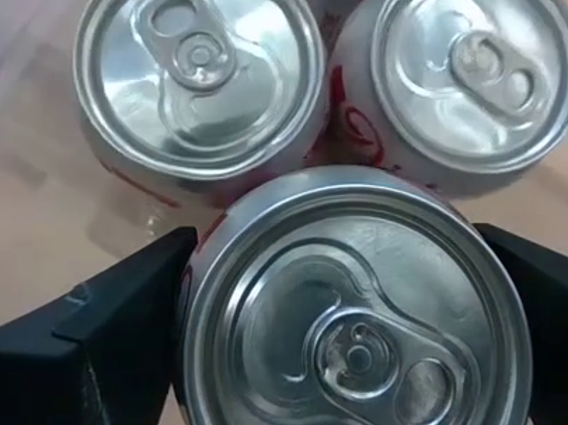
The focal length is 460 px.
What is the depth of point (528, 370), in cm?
8.3
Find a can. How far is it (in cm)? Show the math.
Location: (198, 58)
Edges: (75, 75), (323, 75)
Span in the image = 323 - 75 = 248 px
Actual span ≈ 5.5 cm
Depth = focal length · actual span / span in the image = 460 · 5.5 / 248 = 10.2 cm
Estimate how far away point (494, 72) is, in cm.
10.9
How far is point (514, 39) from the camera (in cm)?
11.2
